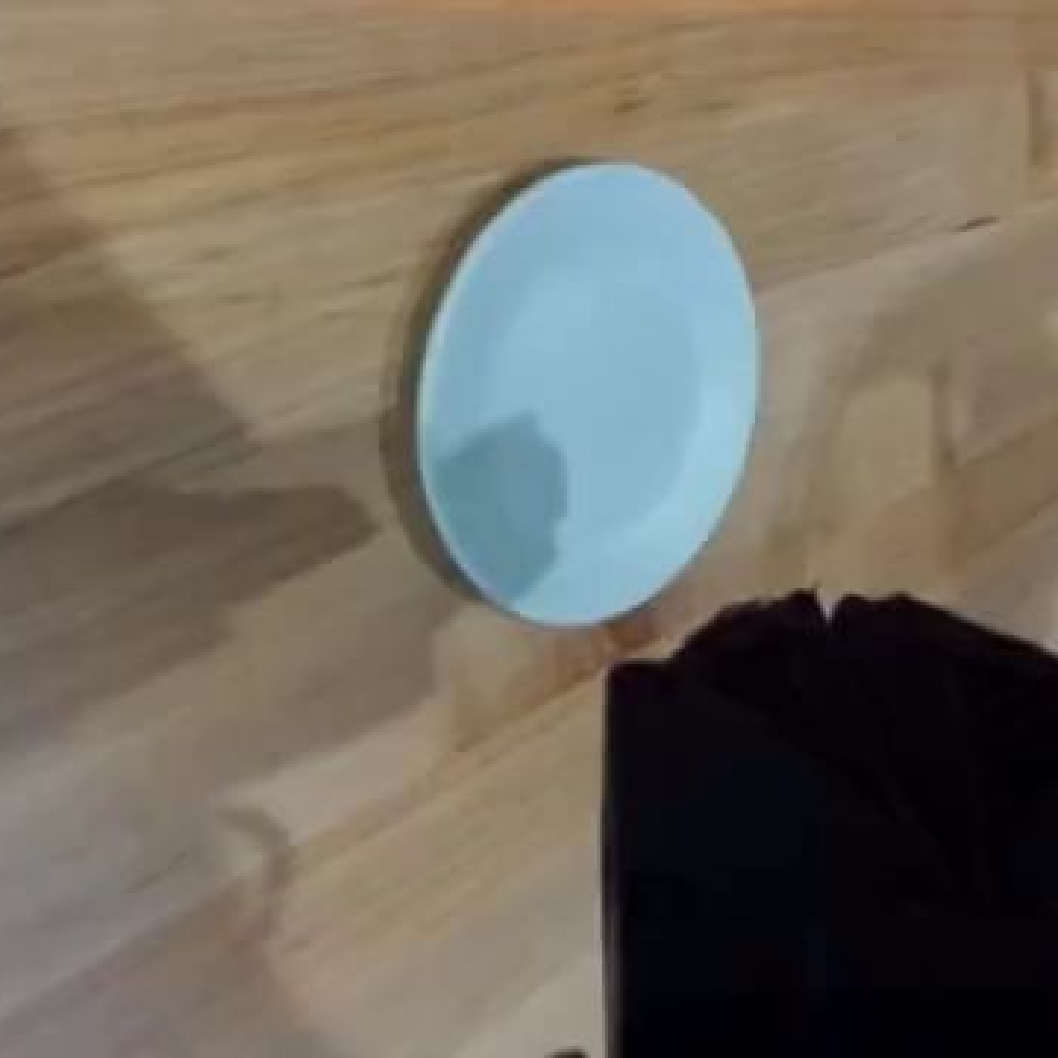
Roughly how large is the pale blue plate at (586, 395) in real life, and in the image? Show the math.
Actual size ≈ 11.4 cm
Edge pixels: (587, 166), (587, 621)
Size in the image = 621 - 166 = 455 px
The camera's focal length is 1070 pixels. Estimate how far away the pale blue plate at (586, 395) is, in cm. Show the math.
Depth = focal length × actual size / size in the image = 1070 × 11.4 / 455 = 26.8 cm
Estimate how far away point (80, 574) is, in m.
0.199
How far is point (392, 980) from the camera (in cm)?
27.6
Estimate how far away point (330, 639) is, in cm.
24.0
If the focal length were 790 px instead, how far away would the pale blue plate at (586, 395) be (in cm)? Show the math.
Depth = focal length × actual size / size in the image = 790 × 11.4 / 455 = 19.8 cm
